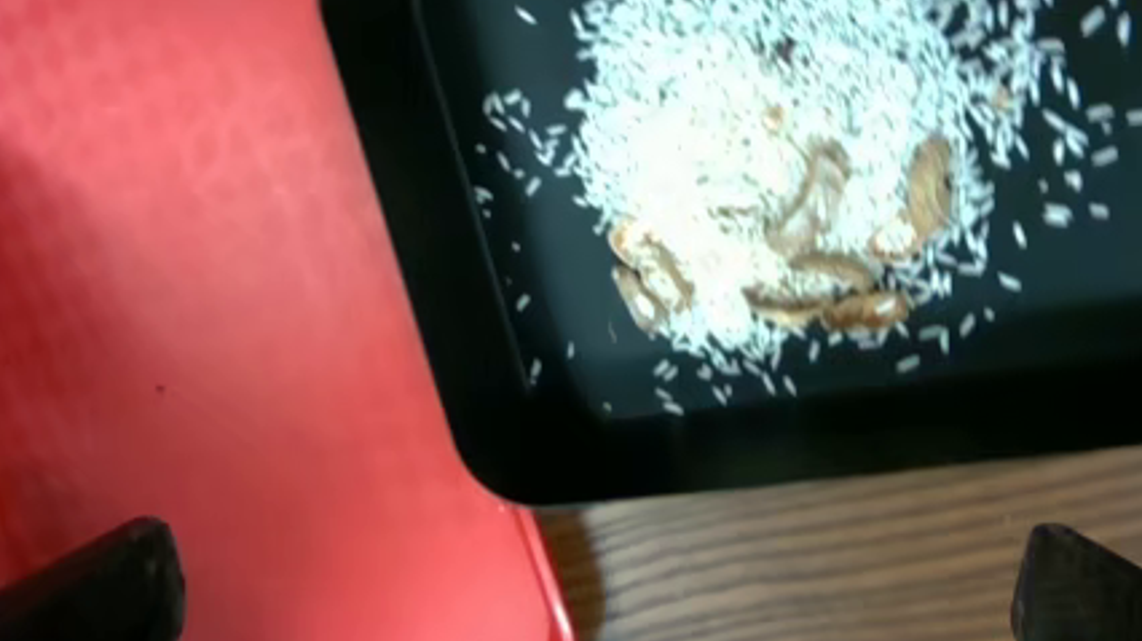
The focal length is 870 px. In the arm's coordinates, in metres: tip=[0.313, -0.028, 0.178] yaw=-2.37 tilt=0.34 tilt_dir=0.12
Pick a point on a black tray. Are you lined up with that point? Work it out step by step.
Black tray: at (1084, 371)
Where the gripper would land: (761, 232)
Gap right in the image ≈ 0.094 m
Gap up in the image ≈ -0.037 m
Image right, in the arm's axes = (cos(yaw), sin(yaw)) = (cos(-2.37), sin(-2.37)) = (-0.717, -0.697)
Image up, in the arm's axes = (-sin(yaw), cos(yaw)) = (0.697, -0.717)
Move = gap right × image right + gap up × image up = 0.094 × (-0.717, -0.697) + (-0.037) × (0.697, -0.717) = (-0.093, -0.039) m
Target = tip + move = (0.313, -0.028) + (-0.093, -0.039) = (0.220, -0.067) m
Length of the move = √((-0.093)² + (-0.039)²) = 0.101 m
Lined up (within 0.02 m)? 0.101 ≥ 0.02, so no
